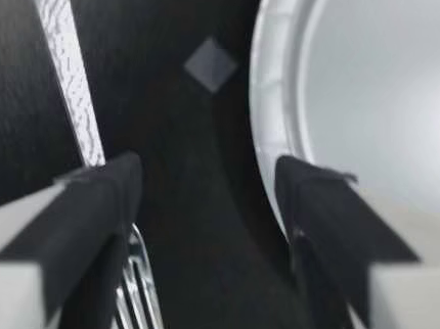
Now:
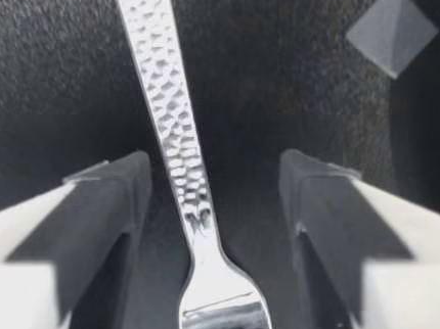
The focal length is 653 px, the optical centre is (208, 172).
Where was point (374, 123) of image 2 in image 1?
[205, 119]
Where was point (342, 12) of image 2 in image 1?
[182, 50]
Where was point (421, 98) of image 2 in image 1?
[232, 105]
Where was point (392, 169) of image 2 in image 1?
[219, 149]
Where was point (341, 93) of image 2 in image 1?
[183, 101]
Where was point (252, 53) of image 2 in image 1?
[128, 76]
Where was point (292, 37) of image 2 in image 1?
[151, 66]
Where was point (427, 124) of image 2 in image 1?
[238, 121]
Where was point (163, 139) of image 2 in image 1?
[74, 129]
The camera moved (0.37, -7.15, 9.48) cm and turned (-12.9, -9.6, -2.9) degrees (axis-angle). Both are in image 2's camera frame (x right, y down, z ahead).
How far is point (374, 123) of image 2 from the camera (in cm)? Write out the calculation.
Same point in image 1: (205, 119)
Lens distortion: small
With the camera's turn undone = (205, 119) rotated by (12.9, 9.6, 2.9) degrees = (325, -34)
Shift in y = -34 - 123 = -157 px
Pixels from centre = -34 - 172 = -206 px
Depth = (focal length * move down - pixels from centre * move ahead) / shift = (653 * (-7.15) - (-206) * 9.48) / (-157) = (-4668.95 - (-1952.88)) / (-157) = -2716.07 / (-157) = 17.3 cm
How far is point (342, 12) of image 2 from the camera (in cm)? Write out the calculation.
Same point in image 1: (182, 50)
Lens distortion: small
With the camera's turn undone = (182, 50) rotated by (12.9, 9.6, 2.9) degrees = (305, -112)
Shift in y = -112 - 12 = -124 px
Pixels from centre = -112 - 172 = -284 px
Depth = (focal length * move down - pixels from centre * move ahead) / shift = (653 * (-7.15) - (-284) * 9.48) / (-124) = (-4668.95 - (-2692.32)) / (-124) = -1976.63 / (-124) = 15.9 cm
